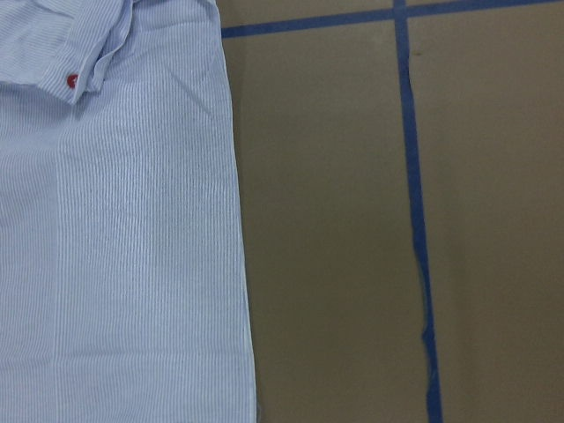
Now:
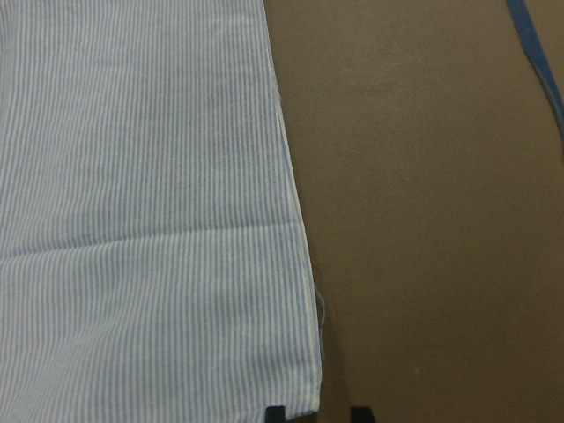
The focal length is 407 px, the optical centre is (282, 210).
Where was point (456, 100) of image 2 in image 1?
[362, 278]
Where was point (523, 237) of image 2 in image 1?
[384, 384]
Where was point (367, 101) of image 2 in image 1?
[303, 271]
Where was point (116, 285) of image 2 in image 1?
[138, 383]
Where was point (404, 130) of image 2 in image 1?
[324, 298]
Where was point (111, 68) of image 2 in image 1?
[129, 218]
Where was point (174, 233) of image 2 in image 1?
[173, 353]
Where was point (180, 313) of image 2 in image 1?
[176, 407]
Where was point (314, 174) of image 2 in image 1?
[262, 322]
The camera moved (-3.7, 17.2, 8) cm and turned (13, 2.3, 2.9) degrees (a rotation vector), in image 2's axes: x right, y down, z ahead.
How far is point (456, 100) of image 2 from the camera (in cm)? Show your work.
In image 1: (362, 278)
Lens distortion: small
With the camera's turn undone = (362, 278) rotated by (-13, -2.3, -2.9) degrees = (356, 373)
Disparity in y = 373 − 100 = 273 px
Pixels from centre = 373 − 210 = 163 px
Depth = (focal length × move down − pixels from centre × move ahead) / disparity = (407 × 17.2 − 163 × 8) / 273 = (7000.4 − 1304) / 273 = 5696.4 / 273 = 20.9 cm
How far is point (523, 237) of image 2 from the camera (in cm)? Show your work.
In image 1: (384, 384)
Lens distortion: small
With the camera's turn undone = (384, 384) rotated by (-13, -2.3, -2.9) degrees = (392, 499)
Disparity in y = 499 − 237 = 262 px
Pixels from centre = 499 − 210 = 289 px
Depth = (focal length × move down − pixels from centre × move ahead) / disparity = (407 × 17.2 − 289 × 8) / 262 = (7000.4 − 2312) / 262 = 4688.4 / 262 = 17.9 cm
